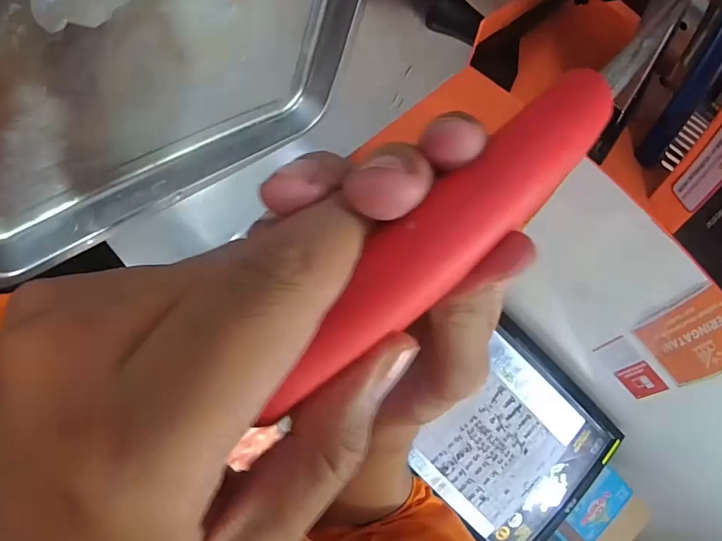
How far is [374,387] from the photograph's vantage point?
10.2 cm

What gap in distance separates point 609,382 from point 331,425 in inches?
48.94

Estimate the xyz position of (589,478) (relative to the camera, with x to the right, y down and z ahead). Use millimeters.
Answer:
(659, 591, 1119)

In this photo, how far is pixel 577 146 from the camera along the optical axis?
116 mm

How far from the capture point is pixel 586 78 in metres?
0.118

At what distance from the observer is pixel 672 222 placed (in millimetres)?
286

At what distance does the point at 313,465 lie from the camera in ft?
0.310

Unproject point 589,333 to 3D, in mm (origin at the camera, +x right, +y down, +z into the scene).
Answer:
(592, 176, 1107)

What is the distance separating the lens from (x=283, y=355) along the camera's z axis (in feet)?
0.266

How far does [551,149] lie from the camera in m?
0.112

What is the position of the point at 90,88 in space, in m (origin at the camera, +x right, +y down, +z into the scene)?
(-0.110, -0.074, 0.161)

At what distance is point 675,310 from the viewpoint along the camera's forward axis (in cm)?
78.7

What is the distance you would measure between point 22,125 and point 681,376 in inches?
46.39

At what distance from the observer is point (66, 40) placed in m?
0.136
